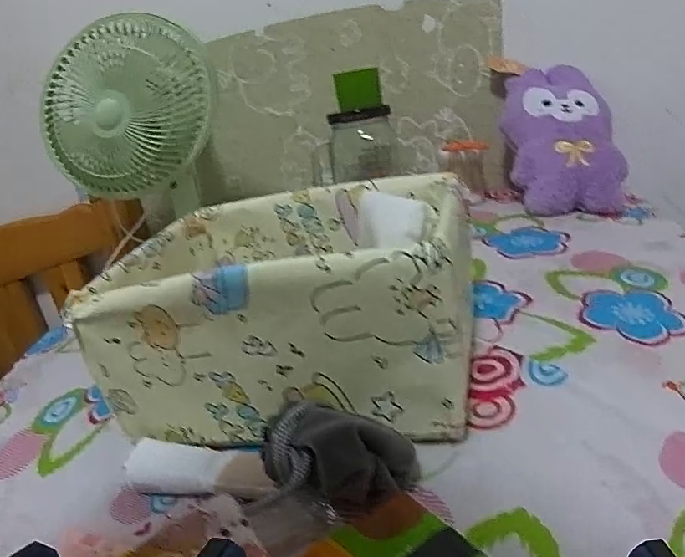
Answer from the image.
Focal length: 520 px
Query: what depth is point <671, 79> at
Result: 58.2 cm
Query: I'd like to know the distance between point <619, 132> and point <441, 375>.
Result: 58.9 cm
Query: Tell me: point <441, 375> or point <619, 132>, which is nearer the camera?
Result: Point <441, 375>
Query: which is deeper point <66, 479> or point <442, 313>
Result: Point <66, 479>
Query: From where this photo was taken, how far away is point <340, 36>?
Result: 65.5 cm
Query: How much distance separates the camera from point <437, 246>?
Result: 19.6 cm
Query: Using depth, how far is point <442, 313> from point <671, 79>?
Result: 63.5 cm
